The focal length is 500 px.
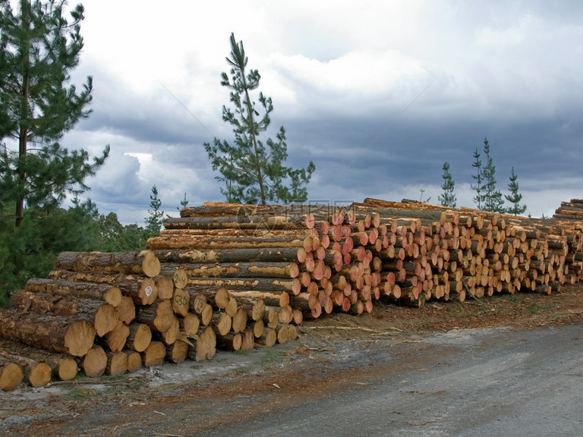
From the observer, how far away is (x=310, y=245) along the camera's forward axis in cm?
948

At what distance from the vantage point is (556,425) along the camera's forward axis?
14.6ft

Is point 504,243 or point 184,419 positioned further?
point 504,243

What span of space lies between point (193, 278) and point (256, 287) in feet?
4.93

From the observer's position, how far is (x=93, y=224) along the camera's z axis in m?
12.4

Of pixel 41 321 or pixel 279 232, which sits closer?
pixel 41 321

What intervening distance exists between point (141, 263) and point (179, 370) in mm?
1584

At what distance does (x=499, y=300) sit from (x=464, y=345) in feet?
20.6

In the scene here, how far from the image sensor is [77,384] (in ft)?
19.4

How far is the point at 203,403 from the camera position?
536cm

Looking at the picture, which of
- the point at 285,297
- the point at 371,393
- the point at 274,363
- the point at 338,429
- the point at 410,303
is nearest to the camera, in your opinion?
the point at 338,429

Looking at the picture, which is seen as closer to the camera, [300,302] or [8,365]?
[8,365]

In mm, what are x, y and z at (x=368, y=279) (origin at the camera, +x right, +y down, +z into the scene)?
(1673, 1326, 10766)

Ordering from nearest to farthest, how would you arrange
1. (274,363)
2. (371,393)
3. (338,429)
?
(338,429) → (371,393) → (274,363)

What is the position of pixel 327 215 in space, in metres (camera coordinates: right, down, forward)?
(0.77, -0.07, 10.63)

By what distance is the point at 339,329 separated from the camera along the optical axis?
9.46m

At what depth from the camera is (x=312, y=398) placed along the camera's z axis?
17.9 feet

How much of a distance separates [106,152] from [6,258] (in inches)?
138

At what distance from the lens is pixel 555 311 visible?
1149 cm

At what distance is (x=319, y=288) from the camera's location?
989cm

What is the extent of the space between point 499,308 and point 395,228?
367 centimetres

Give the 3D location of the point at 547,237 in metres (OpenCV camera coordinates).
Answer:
(8.14, 0.62, 15.71)

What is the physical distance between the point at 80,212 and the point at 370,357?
25.7 ft
